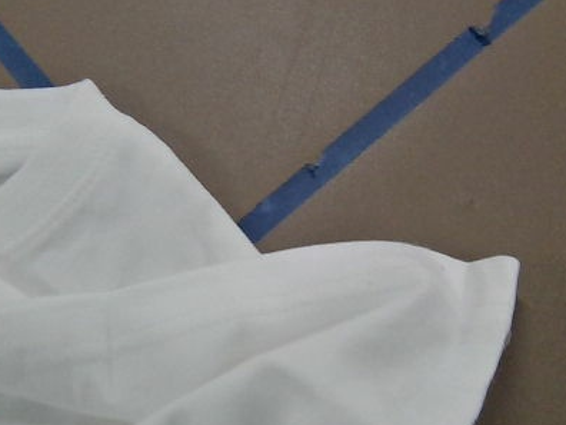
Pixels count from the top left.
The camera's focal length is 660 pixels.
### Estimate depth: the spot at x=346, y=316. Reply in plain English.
Approximately 18.3 cm.

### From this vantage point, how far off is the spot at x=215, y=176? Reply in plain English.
The depth is 22.7 cm.

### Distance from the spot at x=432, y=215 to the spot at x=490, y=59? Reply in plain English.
That's roughly 5.9 cm.

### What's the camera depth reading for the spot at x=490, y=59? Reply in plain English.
It's about 22.4 cm away.

